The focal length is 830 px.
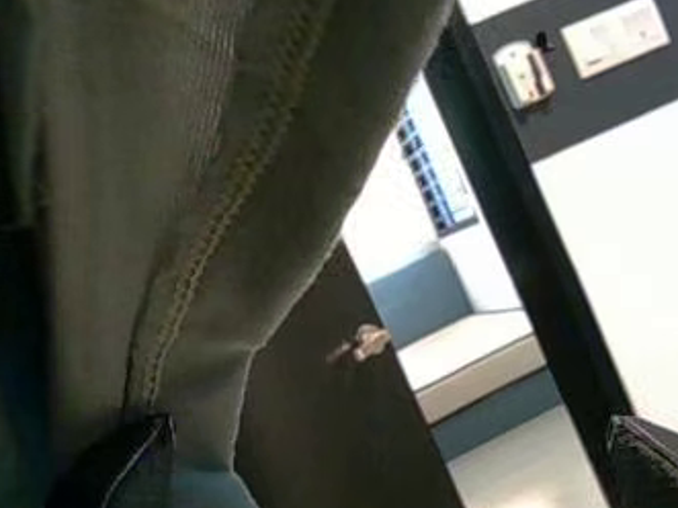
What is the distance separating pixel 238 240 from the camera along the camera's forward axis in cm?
10.9

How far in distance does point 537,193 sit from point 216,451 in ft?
3.501

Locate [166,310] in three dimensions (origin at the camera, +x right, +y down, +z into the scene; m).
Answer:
(-0.023, 0.007, 0.110)

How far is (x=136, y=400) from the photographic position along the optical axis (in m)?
0.103

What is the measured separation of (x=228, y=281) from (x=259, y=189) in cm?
1.3

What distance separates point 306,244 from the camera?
0.111m

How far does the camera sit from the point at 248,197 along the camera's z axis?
4.18 inches

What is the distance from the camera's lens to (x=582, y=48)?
1151 mm

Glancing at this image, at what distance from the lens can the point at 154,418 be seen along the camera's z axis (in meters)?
0.102

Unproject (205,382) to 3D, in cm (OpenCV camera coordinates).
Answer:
(-1.7, 1.6, 10.5)

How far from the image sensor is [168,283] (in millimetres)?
109

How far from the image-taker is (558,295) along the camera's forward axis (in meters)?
1.122

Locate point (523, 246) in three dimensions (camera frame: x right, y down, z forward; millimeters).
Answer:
(247, -10, 1129)

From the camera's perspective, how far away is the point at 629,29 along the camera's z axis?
3.792ft
